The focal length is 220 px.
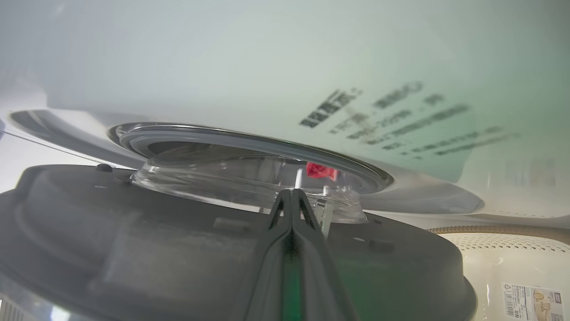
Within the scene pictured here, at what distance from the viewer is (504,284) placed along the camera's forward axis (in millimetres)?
368

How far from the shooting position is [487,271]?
38.6 centimetres

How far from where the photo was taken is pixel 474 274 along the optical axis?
38.5 cm

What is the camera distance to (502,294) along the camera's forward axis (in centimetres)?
36.6

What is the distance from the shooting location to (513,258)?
1.172 feet
